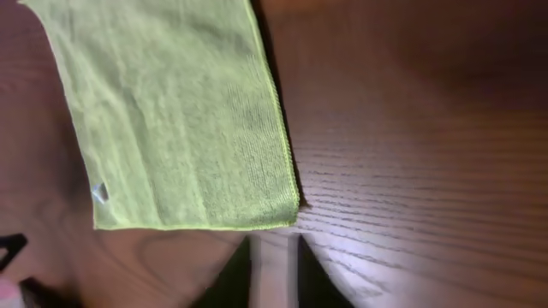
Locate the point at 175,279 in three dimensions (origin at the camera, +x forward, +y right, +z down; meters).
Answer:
(0.300, -0.104, 0.138)

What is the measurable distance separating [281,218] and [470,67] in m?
0.148

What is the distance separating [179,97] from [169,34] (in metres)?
0.053

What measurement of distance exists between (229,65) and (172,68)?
6.3 cm

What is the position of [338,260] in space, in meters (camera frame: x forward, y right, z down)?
(0.191, 0.046, 0.074)

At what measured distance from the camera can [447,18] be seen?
0.443 ft

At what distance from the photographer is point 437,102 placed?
0.472ft

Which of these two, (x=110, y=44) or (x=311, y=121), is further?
(x=110, y=44)

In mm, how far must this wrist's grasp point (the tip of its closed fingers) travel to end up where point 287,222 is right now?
112

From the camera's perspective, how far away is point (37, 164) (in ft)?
1.453

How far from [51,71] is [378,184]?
0.417 m

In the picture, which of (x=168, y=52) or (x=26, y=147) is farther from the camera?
(x=26, y=147)

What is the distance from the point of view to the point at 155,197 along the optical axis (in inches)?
11.26

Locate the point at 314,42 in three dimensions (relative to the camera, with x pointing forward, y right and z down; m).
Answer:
(0.171, 0.027, -0.068)

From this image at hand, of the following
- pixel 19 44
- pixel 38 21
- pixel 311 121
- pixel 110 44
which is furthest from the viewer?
pixel 19 44

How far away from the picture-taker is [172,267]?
11.70 inches

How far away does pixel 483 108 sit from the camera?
134mm

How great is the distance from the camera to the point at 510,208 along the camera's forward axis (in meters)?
0.136

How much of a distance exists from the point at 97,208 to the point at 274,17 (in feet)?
1.088

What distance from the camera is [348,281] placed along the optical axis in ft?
0.622

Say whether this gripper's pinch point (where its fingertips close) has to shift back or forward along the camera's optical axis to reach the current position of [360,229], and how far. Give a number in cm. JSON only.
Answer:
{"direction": "forward", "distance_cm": 8.4}

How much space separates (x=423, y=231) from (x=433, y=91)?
0.079 m

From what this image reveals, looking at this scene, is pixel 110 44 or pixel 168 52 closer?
pixel 168 52

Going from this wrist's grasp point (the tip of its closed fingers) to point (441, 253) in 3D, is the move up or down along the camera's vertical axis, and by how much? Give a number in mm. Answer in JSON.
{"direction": "down", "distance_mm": 22}

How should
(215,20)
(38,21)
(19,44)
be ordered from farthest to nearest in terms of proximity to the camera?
1. (19,44)
2. (38,21)
3. (215,20)

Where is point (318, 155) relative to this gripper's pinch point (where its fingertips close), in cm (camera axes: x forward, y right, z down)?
(9.0, 3.1, -3.3)

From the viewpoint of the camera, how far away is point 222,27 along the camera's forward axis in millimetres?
205
